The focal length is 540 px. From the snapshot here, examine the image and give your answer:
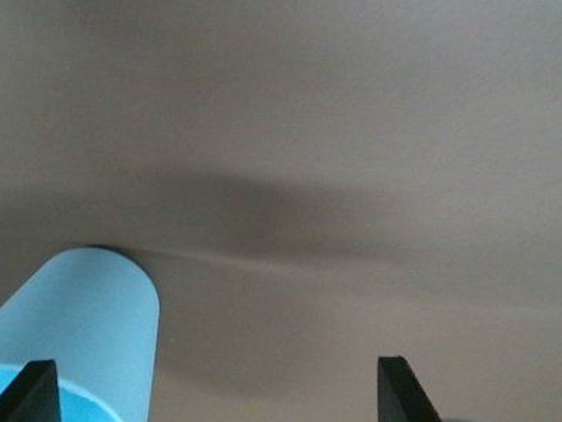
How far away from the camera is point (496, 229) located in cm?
23.1

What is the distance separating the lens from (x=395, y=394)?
13.2 centimetres

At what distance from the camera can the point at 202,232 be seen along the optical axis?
23.3 cm

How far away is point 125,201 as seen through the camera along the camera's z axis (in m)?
0.226

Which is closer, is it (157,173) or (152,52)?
(152,52)

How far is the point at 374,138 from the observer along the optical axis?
21.2cm

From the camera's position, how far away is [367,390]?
0.276 metres

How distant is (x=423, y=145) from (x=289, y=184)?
2.17 inches

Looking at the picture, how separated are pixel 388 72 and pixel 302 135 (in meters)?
0.040

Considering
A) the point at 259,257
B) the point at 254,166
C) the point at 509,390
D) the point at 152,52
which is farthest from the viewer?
the point at 509,390

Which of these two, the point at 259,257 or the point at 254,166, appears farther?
the point at 259,257

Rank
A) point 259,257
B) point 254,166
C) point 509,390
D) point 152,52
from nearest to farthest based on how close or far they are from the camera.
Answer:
point 152,52 → point 254,166 → point 259,257 → point 509,390

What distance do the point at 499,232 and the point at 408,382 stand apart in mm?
118

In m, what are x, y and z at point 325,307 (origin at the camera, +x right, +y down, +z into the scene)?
(0.020, 0.044, 0.252)

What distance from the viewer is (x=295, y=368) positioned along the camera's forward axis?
0.269 meters

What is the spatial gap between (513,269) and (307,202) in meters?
0.095

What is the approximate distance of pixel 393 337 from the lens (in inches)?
10.22

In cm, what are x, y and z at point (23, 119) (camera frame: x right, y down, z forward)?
(-10.3, -3.6, 20.9)

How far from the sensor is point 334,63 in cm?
19.8

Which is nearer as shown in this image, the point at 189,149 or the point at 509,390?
the point at 189,149

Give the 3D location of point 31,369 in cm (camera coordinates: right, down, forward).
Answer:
(-6.5, 4.1, 14.1)

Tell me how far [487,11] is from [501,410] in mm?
195

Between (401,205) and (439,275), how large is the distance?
40mm
